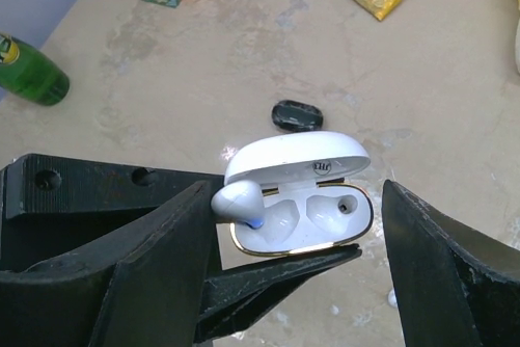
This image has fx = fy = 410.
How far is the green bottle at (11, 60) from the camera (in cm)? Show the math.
True span ≈ 6.2 cm
Edge pixels: (0, 84), (21, 41)
Span in the image = √((21 − 0)² + (84 − 41)²) = 48 px
Distance from the camera = focal length × true span ÷ span in the image = 410 × 6.2 ÷ 48 = 53.0 cm
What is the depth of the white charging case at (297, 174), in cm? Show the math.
True span ≈ 4.3 cm
Edge pixels: (292, 134), (307, 250)
Span in the image = √((307 − 292)² + (250 − 134)²) = 117 px
Distance from the camera = focal length × true span ÷ span in the image = 410 × 4.3 ÷ 117 = 15.1 cm
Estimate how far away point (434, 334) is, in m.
0.09
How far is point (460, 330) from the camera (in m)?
0.08
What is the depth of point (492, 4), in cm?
54.6
